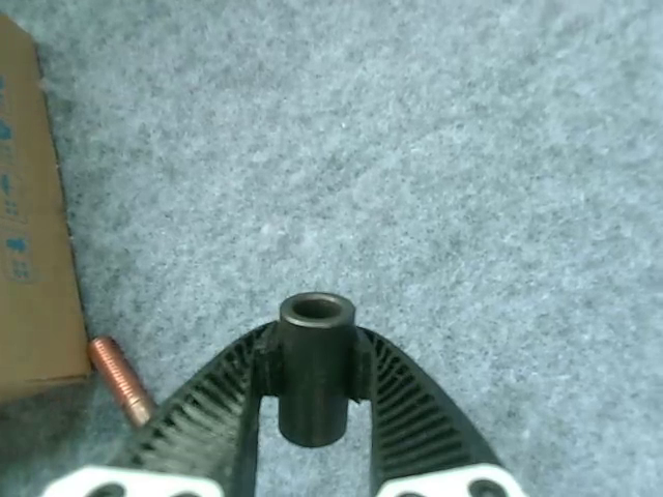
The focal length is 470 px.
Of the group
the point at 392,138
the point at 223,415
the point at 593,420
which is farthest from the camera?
the point at 392,138

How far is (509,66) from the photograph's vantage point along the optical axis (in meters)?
0.166

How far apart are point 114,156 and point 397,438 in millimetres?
165

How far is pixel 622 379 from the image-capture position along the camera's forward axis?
143 millimetres

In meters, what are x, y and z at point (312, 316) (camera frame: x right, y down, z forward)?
(-0.008, 0.017, 0.117)

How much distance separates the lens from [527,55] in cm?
16.5

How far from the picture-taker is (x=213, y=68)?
0.619ft

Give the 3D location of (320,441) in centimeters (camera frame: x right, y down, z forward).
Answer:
(-0.5, 4.6, 11.3)

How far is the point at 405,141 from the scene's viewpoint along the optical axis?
0.168 meters

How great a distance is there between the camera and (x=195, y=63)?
0.191m

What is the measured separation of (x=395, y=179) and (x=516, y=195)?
0.041 metres

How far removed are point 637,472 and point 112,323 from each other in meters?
0.184

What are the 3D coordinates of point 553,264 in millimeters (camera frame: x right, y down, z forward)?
(68, 5, 152)

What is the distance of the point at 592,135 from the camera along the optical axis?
0.157 metres

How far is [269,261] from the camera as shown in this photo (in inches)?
6.72

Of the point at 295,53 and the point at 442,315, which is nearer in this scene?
the point at 442,315

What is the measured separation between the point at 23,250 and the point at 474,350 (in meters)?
0.157

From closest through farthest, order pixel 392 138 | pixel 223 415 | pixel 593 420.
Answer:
pixel 223 415
pixel 593 420
pixel 392 138

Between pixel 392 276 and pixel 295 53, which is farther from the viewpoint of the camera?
pixel 295 53

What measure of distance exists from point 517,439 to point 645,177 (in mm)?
93

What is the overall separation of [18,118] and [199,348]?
114 mm

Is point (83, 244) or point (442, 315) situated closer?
point (442, 315)

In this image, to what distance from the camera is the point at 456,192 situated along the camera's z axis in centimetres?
16.2
